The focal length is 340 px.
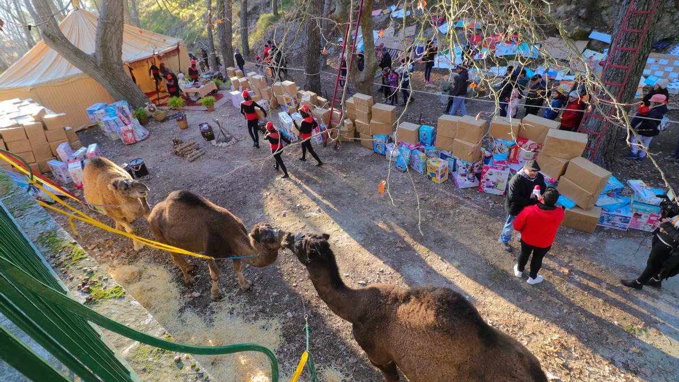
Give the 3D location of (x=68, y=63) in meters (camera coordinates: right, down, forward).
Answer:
(-10.91, -5.12, 13.57)

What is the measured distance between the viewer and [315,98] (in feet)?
37.3

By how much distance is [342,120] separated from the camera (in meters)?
3.63

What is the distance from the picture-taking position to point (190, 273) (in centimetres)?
652

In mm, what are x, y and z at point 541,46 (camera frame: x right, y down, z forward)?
(1898, -1359, 3166)

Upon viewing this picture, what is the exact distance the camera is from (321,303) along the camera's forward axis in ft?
19.0

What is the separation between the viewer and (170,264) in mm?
6773

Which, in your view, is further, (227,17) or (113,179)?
(227,17)

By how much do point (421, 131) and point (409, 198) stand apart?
2083 mm

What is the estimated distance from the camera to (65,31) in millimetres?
15109

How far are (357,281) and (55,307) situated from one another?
4769mm

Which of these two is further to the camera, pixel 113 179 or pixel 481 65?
pixel 113 179

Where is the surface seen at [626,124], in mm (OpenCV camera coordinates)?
(2381, -549, 2799)

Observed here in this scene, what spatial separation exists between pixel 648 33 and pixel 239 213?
959 cm

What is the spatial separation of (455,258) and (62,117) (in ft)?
39.5

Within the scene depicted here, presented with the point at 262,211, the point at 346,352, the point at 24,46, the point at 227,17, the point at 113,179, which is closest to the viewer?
the point at 346,352

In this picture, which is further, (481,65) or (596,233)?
(596,233)

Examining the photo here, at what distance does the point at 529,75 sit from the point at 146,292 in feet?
46.6

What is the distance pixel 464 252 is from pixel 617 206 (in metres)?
3.19

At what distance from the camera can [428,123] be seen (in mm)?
11578

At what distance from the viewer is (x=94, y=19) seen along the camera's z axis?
15461mm

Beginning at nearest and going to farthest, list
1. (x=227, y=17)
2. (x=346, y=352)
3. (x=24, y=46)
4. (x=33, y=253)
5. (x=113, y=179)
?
(x=33, y=253) → (x=346, y=352) → (x=113, y=179) → (x=227, y=17) → (x=24, y=46)

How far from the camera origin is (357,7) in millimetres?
10375
